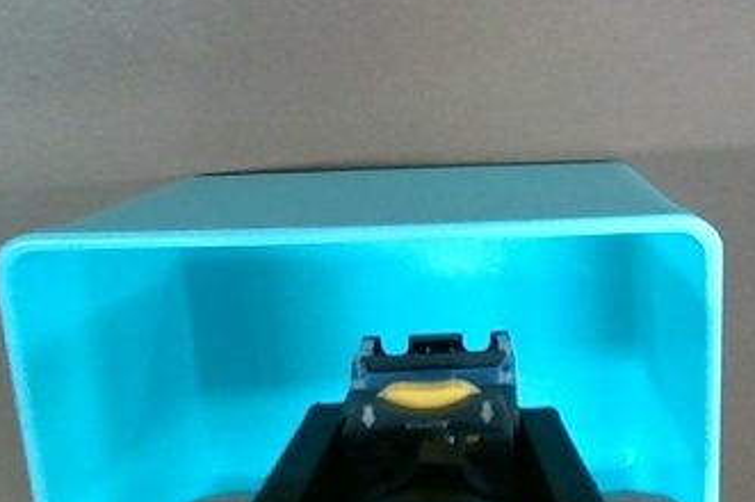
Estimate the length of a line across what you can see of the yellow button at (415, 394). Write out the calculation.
True size ≈ 1.6 cm
Edges: (379, 394), (477, 394)
Apparent size = 477 − 379 = 98 px
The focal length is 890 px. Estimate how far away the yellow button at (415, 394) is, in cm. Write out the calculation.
Depth = focal length × true size / apparent size = 890 × 1.6 / 98 = 14.5 cm
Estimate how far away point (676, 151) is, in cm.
23.9
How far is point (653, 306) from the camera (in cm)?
22.5
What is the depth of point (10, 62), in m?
0.240
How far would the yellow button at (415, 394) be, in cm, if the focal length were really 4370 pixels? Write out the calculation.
Depth = focal length × true size / apparent size = 4370 × 1.6 / 98 = 71.3 cm
